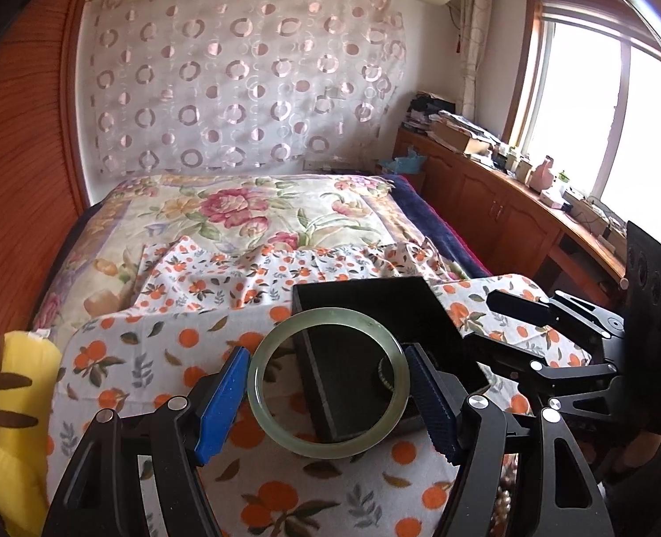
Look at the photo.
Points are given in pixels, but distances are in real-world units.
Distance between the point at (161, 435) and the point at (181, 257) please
approx. 28.6 inches

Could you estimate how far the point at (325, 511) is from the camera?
approx. 5.2 inches

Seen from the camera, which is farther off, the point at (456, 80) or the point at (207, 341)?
the point at (456, 80)

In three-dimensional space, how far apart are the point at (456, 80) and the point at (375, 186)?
approx. 54.9 inches

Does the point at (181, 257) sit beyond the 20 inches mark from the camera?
yes

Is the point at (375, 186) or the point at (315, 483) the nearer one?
the point at (315, 483)

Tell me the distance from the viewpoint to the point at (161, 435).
approx. 2.1 inches

